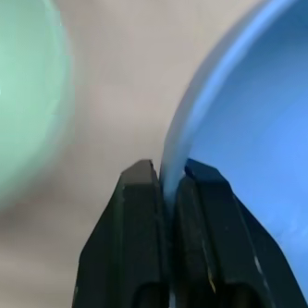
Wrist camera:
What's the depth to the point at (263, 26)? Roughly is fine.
The point at (263, 26) sits about 7 cm away.

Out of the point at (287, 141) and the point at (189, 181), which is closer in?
That would be the point at (189, 181).

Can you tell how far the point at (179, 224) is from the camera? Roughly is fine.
Close to 7 cm.

